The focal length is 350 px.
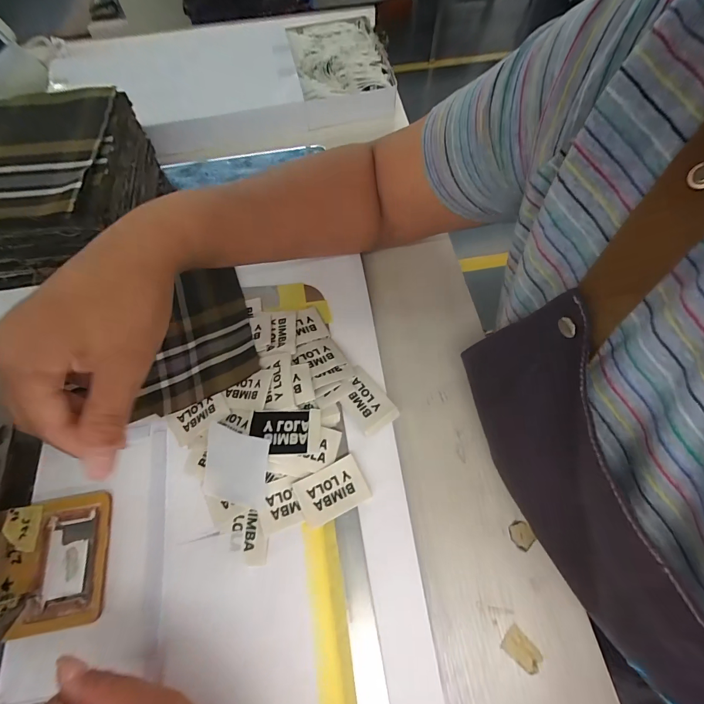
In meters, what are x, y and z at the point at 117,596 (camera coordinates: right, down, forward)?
(-0.160, 0.167, 0.238)

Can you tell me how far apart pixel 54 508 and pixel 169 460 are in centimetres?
8.5

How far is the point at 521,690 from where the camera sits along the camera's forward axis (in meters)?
0.23

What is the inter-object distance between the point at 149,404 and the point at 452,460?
0.838ft

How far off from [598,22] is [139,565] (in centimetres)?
41.8

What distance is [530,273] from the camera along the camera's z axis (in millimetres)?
214

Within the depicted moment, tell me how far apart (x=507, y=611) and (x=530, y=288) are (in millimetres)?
224

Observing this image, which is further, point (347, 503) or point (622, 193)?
point (347, 503)

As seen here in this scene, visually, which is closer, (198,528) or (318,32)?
(198,528)

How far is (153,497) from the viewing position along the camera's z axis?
0.867 feet

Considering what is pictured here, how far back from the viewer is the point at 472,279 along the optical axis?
677 mm

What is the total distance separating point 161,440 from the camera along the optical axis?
0.915 ft

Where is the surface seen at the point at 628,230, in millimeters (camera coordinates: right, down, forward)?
(135, -60, 171)

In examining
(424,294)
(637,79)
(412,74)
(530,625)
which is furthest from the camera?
(412,74)

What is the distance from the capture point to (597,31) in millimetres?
170

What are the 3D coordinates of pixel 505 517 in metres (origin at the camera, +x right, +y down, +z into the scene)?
(0.119, 0.128, 0.270)

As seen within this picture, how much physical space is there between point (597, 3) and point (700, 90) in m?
0.07

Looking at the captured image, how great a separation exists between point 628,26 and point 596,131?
43 mm

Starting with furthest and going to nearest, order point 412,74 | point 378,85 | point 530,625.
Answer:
point 412,74
point 378,85
point 530,625

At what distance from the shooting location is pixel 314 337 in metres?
0.30

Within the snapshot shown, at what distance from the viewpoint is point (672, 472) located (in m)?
0.17

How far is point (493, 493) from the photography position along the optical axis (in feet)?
0.91
